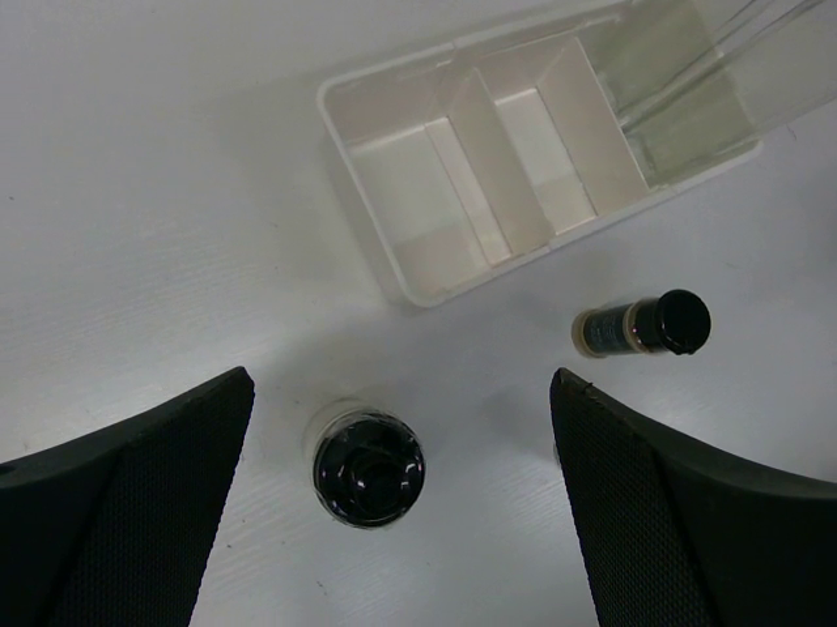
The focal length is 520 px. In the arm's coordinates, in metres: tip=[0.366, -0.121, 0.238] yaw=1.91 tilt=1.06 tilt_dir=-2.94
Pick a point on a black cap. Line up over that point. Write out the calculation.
Black cap: at (370, 463)
Where the gripper would land: (334, 391)
Gap right in the image ≈ 0.009 m
Gap up in the image ≈ -0.037 m
Image right, in the arm's axes = (cos(yaw), sin(yaw)) = (cos(1.91), sin(1.91)) = (-0.333, 0.943)
Image up, in the arm's axes = (-sin(yaw), cos(yaw)) = (-0.943, -0.333)
Move = gap right × image right + gap up × image up = 0.009 × (-0.333, 0.943) + (-0.037) × (-0.943, -0.333) = (0.032, 0.021) m
New position = tip + move = (0.366, -0.121) + (0.032, 0.021) = (0.398, -0.100) m
Distance to move = √(0.032² + 0.021²) = 0.038 m
Lined up already (within 0.02 m)? 0.038 ≥ 0.02, so no
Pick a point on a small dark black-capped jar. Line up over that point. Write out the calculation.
Small dark black-capped jar: at (672, 323)
Where the gripper would land: (334, 391)
Gap right in the image ≈ 0.197 m
Gap up in the image ≈ 0.042 m
Image right, in the arm's axes = (cos(yaw), sin(yaw)) = (cos(1.91), sin(1.91)) = (-0.333, 0.943)
Image up, in the arm's axes = (-sin(yaw), cos(yaw)) = (-0.943, -0.333)
Move = gap right × image right + gap up × image up = 0.197 × (-0.333, 0.943) + 0.042 × (-0.943, -0.333) = (-0.105, 0.172) m
New position = tip + move = (0.366, -0.121) + (-0.105, 0.172) = (0.261, 0.051) m
Distance to move = √((-0.105)² + 0.172²) = 0.202 m
Lined up already (within 0.02 m)? 0.202 ≥ 0.02, so no
